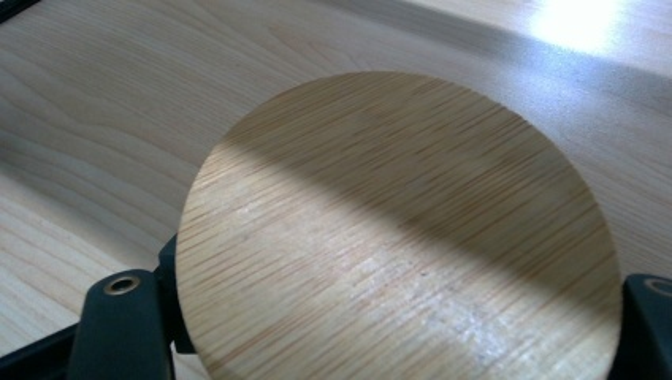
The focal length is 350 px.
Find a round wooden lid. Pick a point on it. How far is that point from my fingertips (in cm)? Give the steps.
Where the fingertips would meet: at (362, 209), depth ≈ 11.2 cm
Round wooden lid: at (397, 222), depth ≈ 5.3 cm
Forward = object depth − fingertip depth = 5.3 − 11.2 = -5.9 cm
Right of the fingertips ≈ 0.1 cm
Down from the fingertips ≈ -0.1 cm
Total distance = √(forward² + right² + down²) = √((-5.9)² + 0.1² + (-0.1)²) = 5.9 cm
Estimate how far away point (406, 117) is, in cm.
6.1
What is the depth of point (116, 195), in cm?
15.6
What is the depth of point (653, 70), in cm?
19.5
